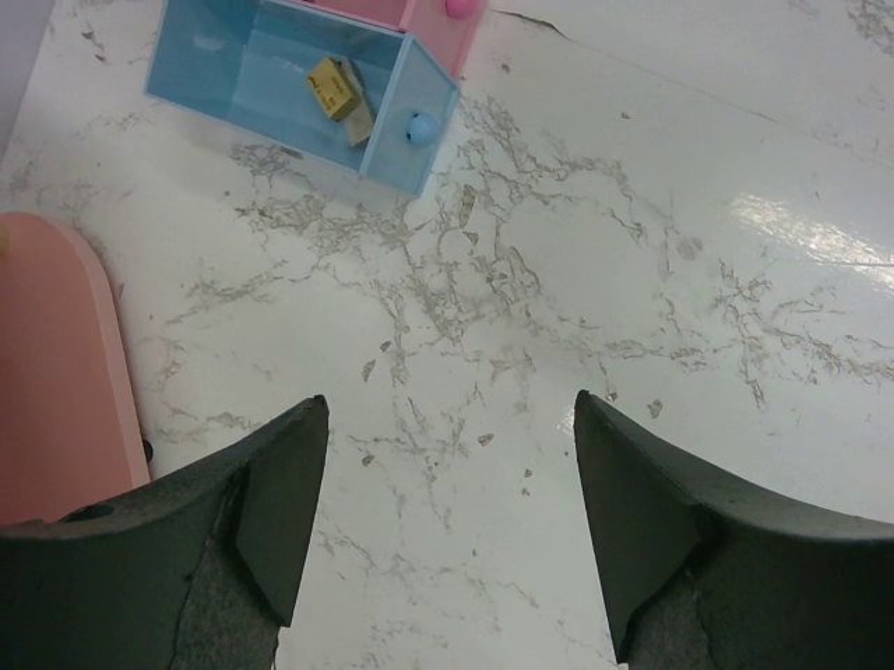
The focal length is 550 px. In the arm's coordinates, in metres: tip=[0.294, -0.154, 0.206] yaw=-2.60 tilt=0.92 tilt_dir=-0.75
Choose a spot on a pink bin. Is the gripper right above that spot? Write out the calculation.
Pink bin: at (73, 454)
Spot straight below the gripper: (562, 364)
Gap right in the picture ≈ -0.372 m
Gap up in the picture ≈ -0.071 m
Picture right, in the arm's axes = (cos(yaw), sin(yaw)) = (cos(-2.60), sin(-2.60)) = (-0.857, -0.516)
Picture up, in the arm's axes = (-sin(yaw), cos(yaw)) = (0.516, -0.857)
Move = gap right · picture right + gap up · picture up = -0.372 · (-0.857, -0.516) + (-0.071) · (0.516, -0.857) = (0.282, 0.253) m
New position = tip + move = (0.294, -0.154) + (0.282, 0.253) = (0.576, 0.099) m
Distance to move = √(0.282² + 0.253²) = 0.379 m
Lined up (within 0.02 m)? 0.379 ≥ 0.02, so no
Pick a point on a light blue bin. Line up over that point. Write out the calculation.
Light blue bin: at (233, 62)
Spot straight below the gripper: (562, 364)
Gap right in the picture ≈ -0.224 m
Gap up in the picture ≈ 0.213 m
Picture right, in the arm's axes = (cos(yaw), sin(yaw)) = (cos(-2.60), sin(-2.60)) = (-0.857, -0.516)
Picture up, in the arm's axes = (-sin(yaw), cos(yaw)) = (0.516, -0.857)
Move = gap right · picture right + gap up · picture up = -0.224 · (-0.857, -0.516) + 0.213 · (0.516, -0.857) = (0.302, -0.067) m
New position = tip + move = (0.294, -0.154) + (0.302, -0.067) = (0.596, -0.221) m
Distance to move = √(0.302² + (-0.067)²) = 0.309 m
Lined up before moving (within 0.02 m)? 0.309 ≥ 0.02, so no
